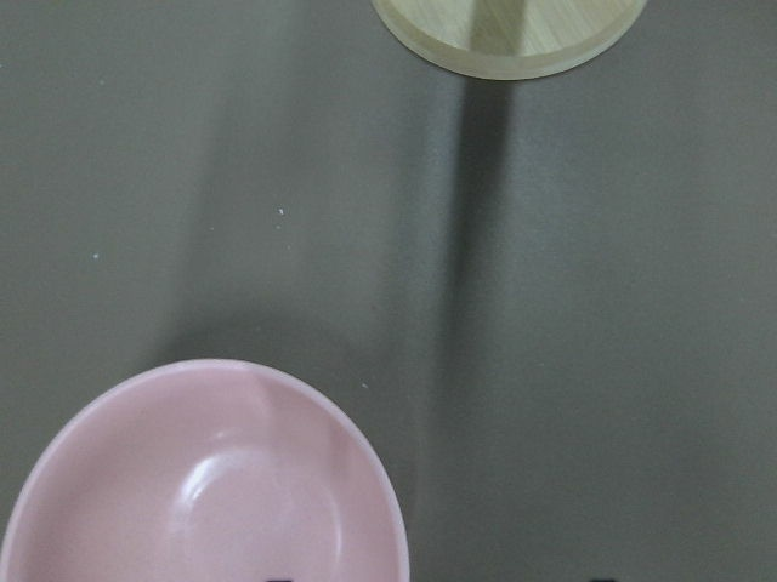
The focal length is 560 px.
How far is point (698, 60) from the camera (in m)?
0.274
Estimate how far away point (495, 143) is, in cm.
27.0
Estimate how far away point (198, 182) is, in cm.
27.5
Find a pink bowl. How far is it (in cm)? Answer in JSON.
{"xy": [211, 469], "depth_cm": 23.7}
